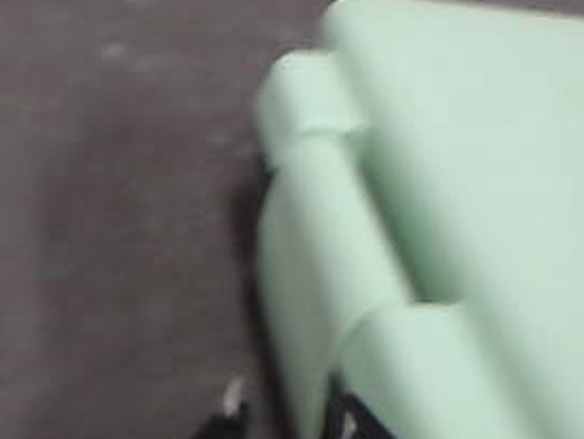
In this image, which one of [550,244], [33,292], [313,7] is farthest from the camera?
[313,7]

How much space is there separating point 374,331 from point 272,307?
82 mm

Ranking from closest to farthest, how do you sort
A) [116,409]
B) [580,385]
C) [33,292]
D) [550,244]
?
1. [580,385]
2. [550,244]
3. [116,409]
4. [33,292]

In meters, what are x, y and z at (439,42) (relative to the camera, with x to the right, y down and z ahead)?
(0.050, -0.060, 0.330)

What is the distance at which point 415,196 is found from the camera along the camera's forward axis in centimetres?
25.8

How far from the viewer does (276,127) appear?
12.56 inches

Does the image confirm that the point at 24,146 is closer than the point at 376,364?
No

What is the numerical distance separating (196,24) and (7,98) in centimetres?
13.3

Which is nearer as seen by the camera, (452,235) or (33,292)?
(452,235)

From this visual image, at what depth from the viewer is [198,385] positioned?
0.983 ft

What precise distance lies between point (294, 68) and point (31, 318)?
11.7 centimetres

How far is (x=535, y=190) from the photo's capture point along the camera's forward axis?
257 mm

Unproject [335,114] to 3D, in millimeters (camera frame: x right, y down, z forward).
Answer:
(13, -33, 304)

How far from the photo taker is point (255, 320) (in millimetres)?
329

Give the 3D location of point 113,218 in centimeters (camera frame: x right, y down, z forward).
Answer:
(-6.5, 0.0, 35.9)

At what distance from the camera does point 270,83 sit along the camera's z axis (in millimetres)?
333

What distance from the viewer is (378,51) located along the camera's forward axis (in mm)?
320

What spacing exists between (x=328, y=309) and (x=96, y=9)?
31.3 cm

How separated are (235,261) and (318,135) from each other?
2.82 inches

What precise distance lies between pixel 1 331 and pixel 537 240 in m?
0.163

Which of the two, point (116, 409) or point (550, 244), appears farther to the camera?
point (116, 409)

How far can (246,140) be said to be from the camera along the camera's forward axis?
0.424 metres

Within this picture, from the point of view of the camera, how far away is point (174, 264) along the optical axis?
34.5 cm
